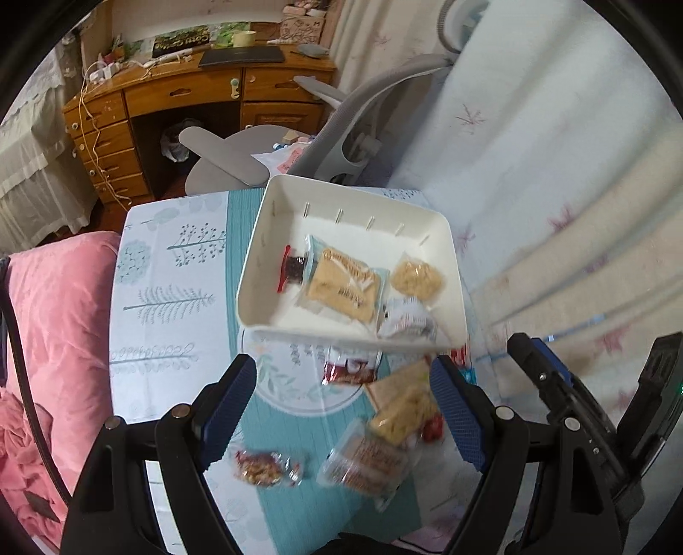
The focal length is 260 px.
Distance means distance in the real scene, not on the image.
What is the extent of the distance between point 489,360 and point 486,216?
0.905 feet

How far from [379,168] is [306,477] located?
2.292 ft

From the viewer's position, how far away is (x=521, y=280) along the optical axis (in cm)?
35.2

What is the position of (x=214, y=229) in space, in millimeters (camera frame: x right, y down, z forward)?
(-214, -103, 404)

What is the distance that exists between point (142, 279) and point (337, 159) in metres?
0.446

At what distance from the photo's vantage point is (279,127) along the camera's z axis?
0.850 metres

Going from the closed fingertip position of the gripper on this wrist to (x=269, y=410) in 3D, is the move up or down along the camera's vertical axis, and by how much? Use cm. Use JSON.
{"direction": "down", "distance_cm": 12.7}

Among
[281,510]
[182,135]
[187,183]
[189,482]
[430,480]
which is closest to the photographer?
[189,482]

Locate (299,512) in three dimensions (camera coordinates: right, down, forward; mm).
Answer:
(-56, 307, 262)

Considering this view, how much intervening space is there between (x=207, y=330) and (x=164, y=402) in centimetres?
12.6

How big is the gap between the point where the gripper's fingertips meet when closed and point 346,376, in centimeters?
23.8

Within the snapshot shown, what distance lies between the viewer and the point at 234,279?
37.9cm

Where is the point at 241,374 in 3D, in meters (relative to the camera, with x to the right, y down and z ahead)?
(-0.039, 0.034, 0.096)

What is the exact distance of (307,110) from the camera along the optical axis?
88.4cm

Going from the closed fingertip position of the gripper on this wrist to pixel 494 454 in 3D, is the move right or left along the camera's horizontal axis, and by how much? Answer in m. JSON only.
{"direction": "right", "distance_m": 0.045}

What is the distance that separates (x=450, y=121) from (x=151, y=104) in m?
1.016

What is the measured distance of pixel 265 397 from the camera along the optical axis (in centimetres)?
32.3

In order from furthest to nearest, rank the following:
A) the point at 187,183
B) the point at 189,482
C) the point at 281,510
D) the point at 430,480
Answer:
the point at 187,183 → the point at 430,480 → the point at 281,510 → the point at 189,482

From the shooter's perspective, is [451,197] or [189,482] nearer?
[189,482]

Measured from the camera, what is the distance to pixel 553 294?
296mm

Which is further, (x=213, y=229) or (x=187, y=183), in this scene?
(x=187, y=183)

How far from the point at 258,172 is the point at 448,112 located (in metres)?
0.382

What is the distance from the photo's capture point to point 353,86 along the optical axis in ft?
2.319

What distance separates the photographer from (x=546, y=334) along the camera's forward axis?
1.027 ft

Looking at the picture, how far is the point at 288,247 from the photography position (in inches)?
16.26

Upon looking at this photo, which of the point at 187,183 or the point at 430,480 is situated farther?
the point at 187,183

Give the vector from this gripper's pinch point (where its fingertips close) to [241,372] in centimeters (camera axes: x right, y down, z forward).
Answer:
(-3.9, -0.2, -3.3)
